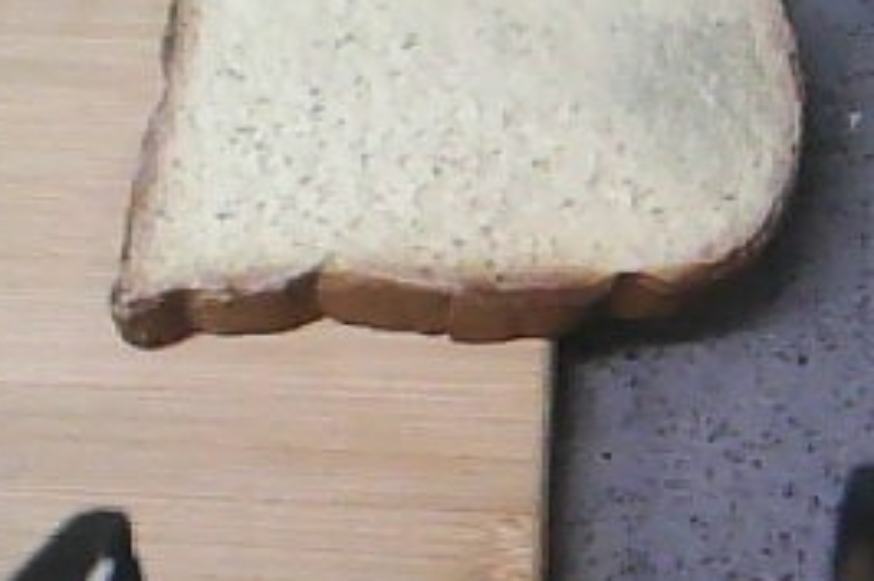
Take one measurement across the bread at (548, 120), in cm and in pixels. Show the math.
Actual size ≈ 13.6 cm
Edges: (150, 124), (801, 118)
Size in pixels = √((801 − 150)² + (124 − 118)²) = 651 px
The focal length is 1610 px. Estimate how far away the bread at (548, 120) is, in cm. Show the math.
Depth = focal length × actual size ÷ size in pixels = 1610 × 13.6 ÷ 651 = 33.6 cm
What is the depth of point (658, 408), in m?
0.334
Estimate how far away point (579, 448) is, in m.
0.331
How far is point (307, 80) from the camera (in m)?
0.347
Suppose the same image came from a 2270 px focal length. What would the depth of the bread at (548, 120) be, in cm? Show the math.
Depth = focal length × actual size ÷ size in pixels = 2270 × 13.6 ÷ 651 = 47.4 cm
